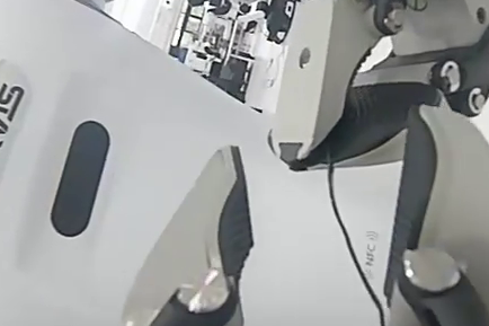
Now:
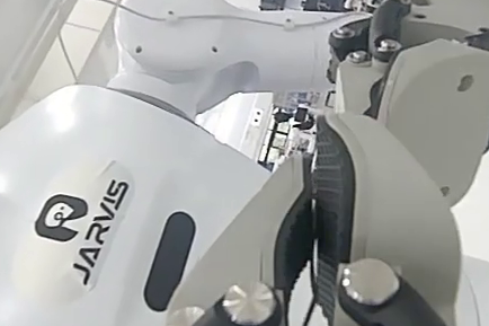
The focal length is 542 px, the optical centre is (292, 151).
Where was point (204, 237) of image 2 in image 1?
[122, 155]
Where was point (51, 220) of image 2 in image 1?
out of view
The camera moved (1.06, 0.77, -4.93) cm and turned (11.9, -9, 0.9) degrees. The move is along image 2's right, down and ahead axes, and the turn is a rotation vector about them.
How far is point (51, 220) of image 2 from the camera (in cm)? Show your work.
Same point in image 1: out of view, so can't triangulate
Depth by eye ≈ 35.5 cm
